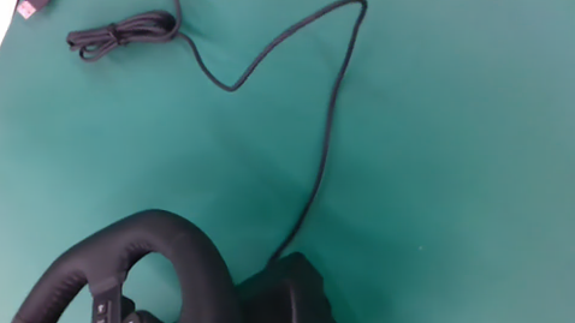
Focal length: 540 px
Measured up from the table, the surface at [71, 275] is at 8.4 cm.
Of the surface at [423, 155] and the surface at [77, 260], the surface at [423, 155] is lower.
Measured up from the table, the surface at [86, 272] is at 8.9 cm.
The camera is 40.9 cm above the table.
